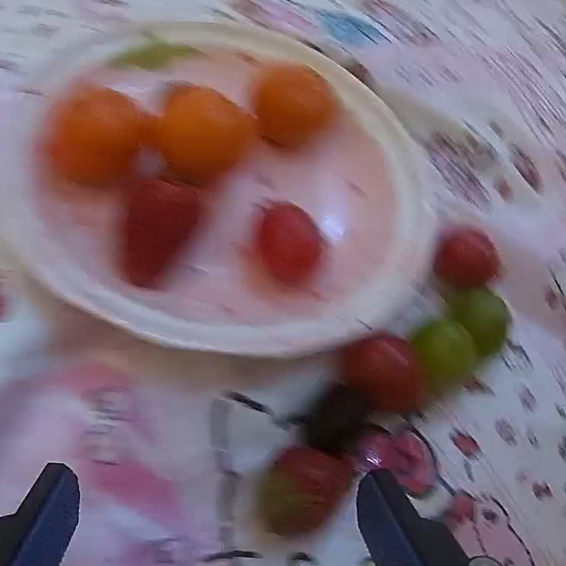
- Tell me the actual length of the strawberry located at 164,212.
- ~4.1 cm
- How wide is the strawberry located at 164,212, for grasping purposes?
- ~2.6 cm
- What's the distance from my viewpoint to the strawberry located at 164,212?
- ~16.5 cm
